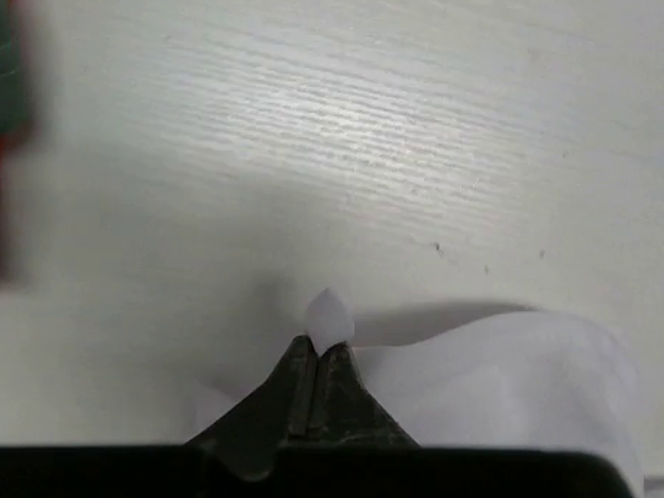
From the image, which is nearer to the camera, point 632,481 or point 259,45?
point 259,45

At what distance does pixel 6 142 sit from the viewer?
0.572 feet

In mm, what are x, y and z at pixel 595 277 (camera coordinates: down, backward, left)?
(10, -193, -91)

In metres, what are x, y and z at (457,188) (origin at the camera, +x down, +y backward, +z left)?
(-0.019, -0.187, -0.041)

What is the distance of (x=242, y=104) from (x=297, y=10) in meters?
0.03

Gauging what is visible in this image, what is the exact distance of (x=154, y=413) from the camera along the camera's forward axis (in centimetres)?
18.7

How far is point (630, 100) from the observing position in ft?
0.61

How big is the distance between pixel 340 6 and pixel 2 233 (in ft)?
0.41

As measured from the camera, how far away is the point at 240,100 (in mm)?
178

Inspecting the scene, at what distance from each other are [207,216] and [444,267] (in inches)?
3.11

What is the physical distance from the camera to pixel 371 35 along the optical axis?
0.588 feet

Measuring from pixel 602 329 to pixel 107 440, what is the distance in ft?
0.57

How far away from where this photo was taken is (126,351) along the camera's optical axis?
18.4 centimetres

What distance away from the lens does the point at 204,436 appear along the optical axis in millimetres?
84

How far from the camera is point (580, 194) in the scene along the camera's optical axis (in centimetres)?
19.0

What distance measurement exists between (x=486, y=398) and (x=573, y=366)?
1.28 inches

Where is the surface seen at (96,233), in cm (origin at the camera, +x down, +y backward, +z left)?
(-0.5, -18.0, 7.4)

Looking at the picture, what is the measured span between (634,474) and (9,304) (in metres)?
0.22

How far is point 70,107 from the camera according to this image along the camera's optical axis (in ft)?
0.57
